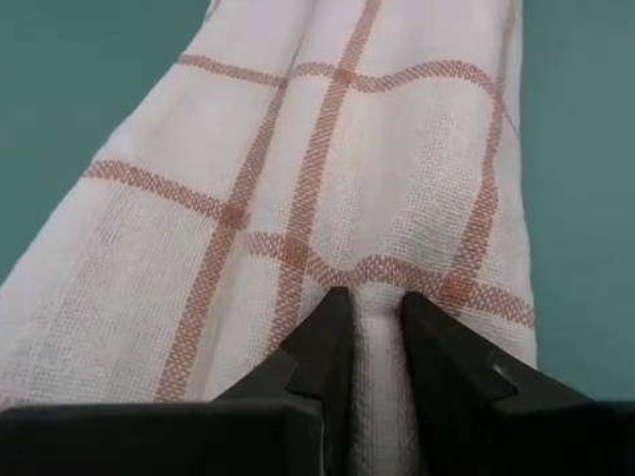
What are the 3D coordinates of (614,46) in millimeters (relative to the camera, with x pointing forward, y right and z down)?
(144, 104, -67)

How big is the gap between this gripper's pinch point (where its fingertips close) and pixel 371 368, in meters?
0.019

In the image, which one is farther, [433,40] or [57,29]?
[57,29]

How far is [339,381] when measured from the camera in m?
0.073

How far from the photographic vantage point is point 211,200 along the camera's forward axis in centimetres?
12.5

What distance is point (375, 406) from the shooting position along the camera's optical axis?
0.089 metres

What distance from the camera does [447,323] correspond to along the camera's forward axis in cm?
8.5

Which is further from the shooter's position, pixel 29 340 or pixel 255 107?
pixel 255 107

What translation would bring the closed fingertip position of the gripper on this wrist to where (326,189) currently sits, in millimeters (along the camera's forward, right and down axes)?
(6, -12, -33)

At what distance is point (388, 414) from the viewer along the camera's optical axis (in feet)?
0.290

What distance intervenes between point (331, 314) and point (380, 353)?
14 millimetres

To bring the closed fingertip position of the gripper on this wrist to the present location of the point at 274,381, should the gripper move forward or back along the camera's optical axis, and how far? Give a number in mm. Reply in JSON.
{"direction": "back", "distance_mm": 45}

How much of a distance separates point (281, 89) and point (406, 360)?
0.314 feet

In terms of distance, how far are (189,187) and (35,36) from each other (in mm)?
113

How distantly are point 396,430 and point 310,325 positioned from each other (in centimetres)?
2.9

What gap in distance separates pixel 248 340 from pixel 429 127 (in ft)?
0.233

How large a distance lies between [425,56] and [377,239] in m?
0.059

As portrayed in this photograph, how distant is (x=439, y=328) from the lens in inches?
3.23

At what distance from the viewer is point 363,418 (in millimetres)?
89

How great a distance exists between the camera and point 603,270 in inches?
4.74

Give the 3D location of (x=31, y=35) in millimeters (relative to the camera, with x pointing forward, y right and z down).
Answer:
(176, -115, -82)

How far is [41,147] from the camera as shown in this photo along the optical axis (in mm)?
156

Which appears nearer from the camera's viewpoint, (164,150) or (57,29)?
(164,150)

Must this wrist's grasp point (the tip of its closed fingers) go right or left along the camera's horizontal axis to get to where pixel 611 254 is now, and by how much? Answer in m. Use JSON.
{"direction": "right", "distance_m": 0.072}

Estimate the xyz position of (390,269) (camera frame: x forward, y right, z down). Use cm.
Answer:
(9.9, 1.7, 0.7)
